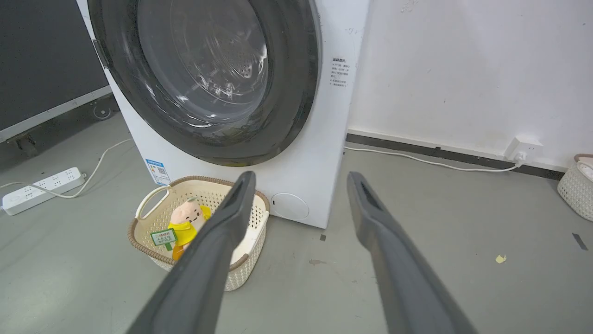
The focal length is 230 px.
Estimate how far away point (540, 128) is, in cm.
80.6
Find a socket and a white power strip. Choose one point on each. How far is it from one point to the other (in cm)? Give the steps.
Socket: pixel (528, 145), depth: about 82.2 cm
White power strip: pixel (66, 179), depth: about 80.4 cm
Offset across the image: about 172.6 cm
Depth offset = 82.2 - 80.4 = 1.8 cm
Total distance = sqrt(offset across the image^2 + depth offset^2) = sqrt(172.6^2 + 1.8^2) = 172.6 cm
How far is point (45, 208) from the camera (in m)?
0.732
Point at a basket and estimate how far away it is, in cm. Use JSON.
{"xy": [211, 188], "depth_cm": 64.9}
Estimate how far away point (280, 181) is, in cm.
59.0
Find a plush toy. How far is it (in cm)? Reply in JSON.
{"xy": [190, 215], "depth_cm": 54.5}
